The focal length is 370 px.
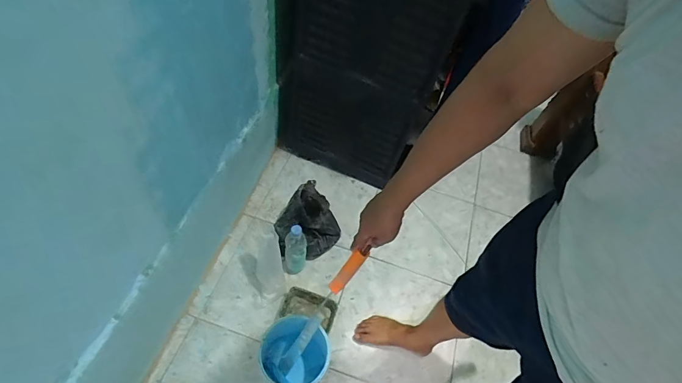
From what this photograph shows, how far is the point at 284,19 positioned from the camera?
3.445 feet

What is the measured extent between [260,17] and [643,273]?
1.077 m

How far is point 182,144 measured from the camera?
2.947 feet

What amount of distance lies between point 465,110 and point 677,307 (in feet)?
0.924

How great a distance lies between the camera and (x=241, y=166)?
125.6cm

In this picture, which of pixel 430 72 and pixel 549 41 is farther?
pixel 430 72

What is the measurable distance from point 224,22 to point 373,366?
1.058m

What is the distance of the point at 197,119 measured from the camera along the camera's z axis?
40.42 inches

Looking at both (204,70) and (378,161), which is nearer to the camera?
(204,70)

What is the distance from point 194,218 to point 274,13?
656 millimetres

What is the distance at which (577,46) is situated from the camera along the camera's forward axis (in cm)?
36.2

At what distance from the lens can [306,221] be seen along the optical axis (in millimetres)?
1278

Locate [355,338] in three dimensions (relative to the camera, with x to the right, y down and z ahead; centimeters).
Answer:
(4.7, 45.8, 116.1)

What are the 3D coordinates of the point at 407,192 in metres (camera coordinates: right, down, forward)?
(0.096, 0.001, 0.541)

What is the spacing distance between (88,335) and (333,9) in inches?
39.12

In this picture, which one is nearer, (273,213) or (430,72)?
(430,72)

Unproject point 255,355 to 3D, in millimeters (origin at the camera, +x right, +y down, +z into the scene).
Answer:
(-251, 482, 1091)

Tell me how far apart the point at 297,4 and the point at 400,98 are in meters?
0.424

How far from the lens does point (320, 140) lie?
1430mm

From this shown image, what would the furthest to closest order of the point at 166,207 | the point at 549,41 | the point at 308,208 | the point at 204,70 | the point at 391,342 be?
the point at 308,208 → the point at 391,342 → the point at 204,70 → the point at 166,207 → the point at 549,41

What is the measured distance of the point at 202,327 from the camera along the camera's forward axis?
3.718 feet

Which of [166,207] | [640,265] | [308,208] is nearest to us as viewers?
[640,265]

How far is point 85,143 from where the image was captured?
69.2cm
